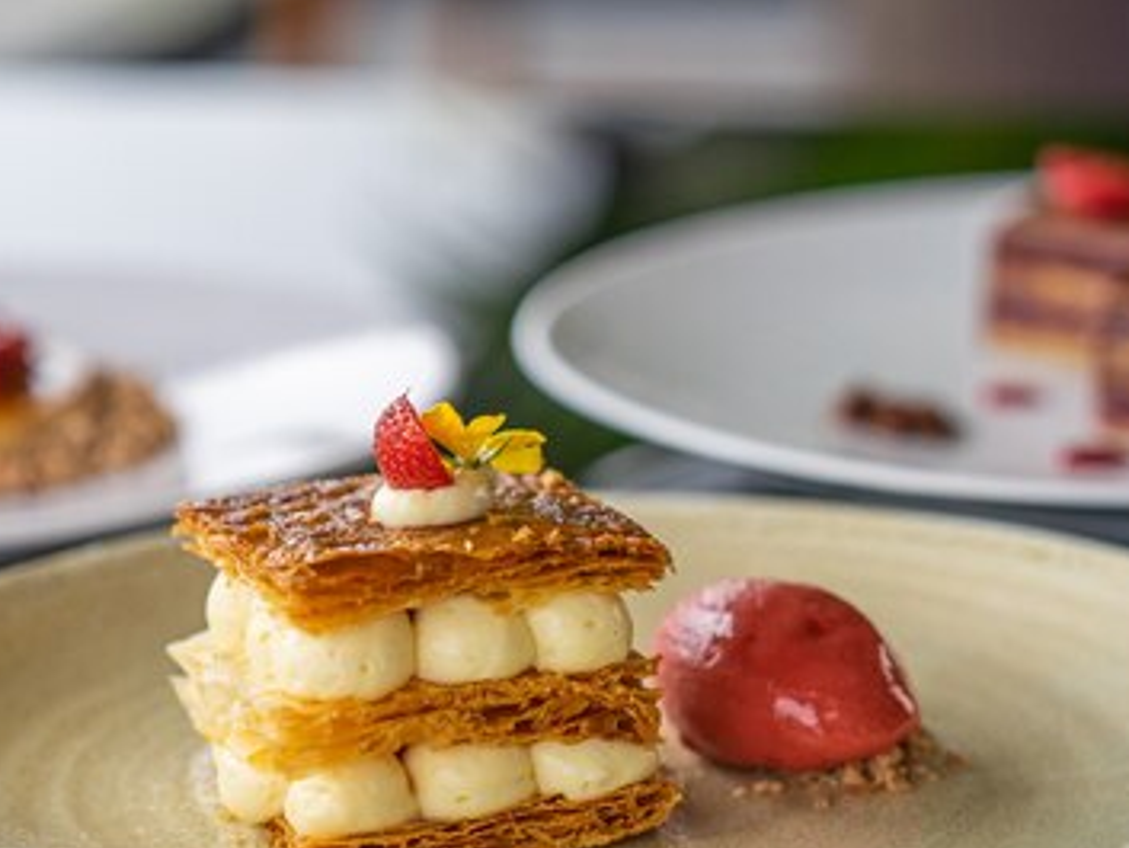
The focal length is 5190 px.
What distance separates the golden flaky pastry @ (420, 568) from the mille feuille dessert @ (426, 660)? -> approximately 0.022 m
